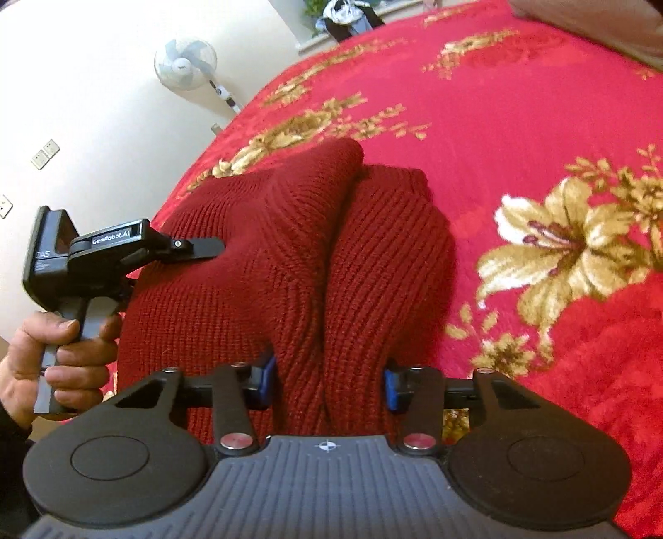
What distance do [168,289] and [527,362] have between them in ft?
0.753

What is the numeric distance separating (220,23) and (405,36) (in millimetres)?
1472

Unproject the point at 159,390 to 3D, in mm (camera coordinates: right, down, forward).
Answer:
(-52, 34, 80)

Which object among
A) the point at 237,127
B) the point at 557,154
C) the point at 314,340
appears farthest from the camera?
the point at 237,127

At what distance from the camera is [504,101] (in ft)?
0.982

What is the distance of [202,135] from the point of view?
1905 millimetres

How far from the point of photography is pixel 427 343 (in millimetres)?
183

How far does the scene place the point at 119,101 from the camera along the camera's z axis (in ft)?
4.367

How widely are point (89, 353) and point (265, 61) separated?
2164mm

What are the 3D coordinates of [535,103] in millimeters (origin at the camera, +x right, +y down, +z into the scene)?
(251, -210, 269)

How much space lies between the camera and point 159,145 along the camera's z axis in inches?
63.56

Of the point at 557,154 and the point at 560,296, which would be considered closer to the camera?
the point at 560,296

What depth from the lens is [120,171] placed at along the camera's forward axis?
1.399 metres

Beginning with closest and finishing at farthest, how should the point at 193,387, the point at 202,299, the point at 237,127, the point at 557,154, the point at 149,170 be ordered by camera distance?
the point at 193,387 < the point at 202,299 < the point at 557,154 < the point at 237,127 < the point at 149,170

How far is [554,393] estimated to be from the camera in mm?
125

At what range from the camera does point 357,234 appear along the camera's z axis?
0.556 feet

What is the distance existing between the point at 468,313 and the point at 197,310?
6.71 inches

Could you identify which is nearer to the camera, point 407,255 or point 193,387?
point 193,387

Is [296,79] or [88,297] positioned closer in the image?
[88,297]

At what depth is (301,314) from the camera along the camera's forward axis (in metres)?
0.146

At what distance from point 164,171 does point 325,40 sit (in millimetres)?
1321

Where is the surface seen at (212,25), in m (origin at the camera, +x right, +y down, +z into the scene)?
(-0.762, -1.660, 1.427)

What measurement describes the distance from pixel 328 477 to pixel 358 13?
206.7 cm
